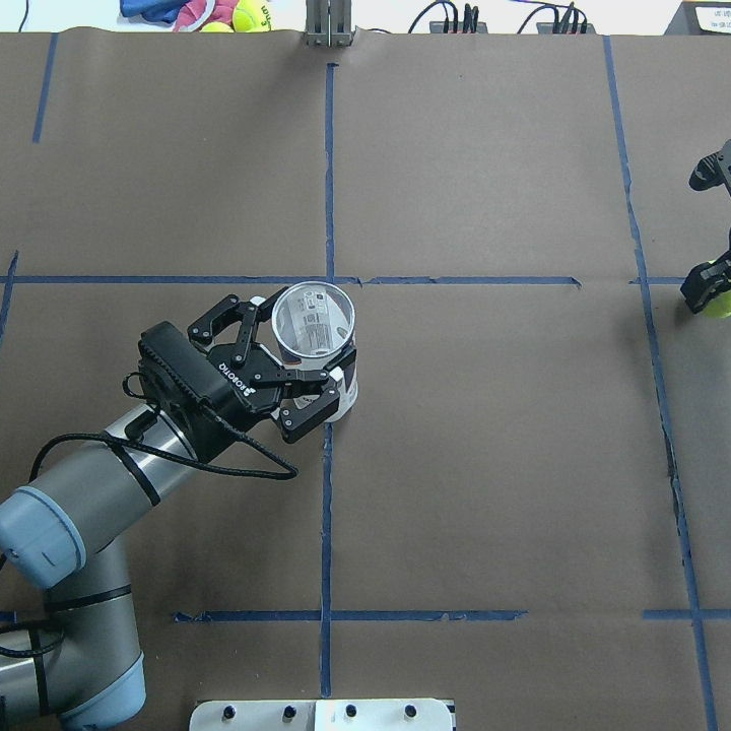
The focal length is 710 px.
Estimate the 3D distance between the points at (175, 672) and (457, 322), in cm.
50.9
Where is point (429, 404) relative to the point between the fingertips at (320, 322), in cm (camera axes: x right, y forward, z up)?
12.4, 16.7, -8.7
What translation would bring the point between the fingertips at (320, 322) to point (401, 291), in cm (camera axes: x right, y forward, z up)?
9.4, 22.2, 5.2
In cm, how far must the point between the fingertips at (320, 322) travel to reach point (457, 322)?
26.7
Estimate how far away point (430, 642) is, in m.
0.747
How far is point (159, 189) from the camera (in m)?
0.940
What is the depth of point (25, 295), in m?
0.887
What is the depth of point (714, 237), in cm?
92.4
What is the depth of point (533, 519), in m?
0.794
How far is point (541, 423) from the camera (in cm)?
83.3
